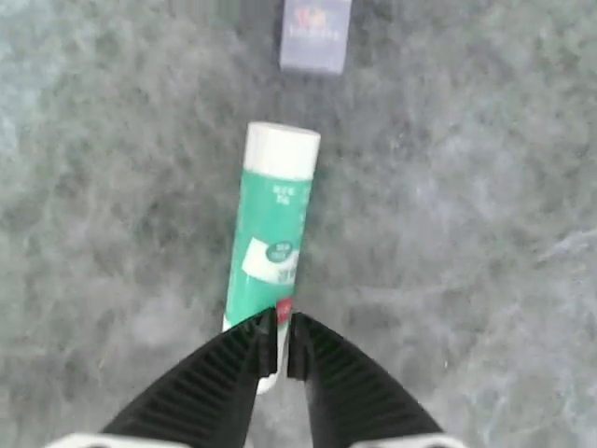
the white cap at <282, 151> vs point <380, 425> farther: white cap at <282, 151>
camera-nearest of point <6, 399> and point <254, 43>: point <254, 43>
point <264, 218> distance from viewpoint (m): 0.113
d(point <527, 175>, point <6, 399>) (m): 0.189
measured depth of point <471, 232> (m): 0.131
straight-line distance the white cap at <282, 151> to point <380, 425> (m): 0.066
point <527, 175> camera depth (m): 0.127
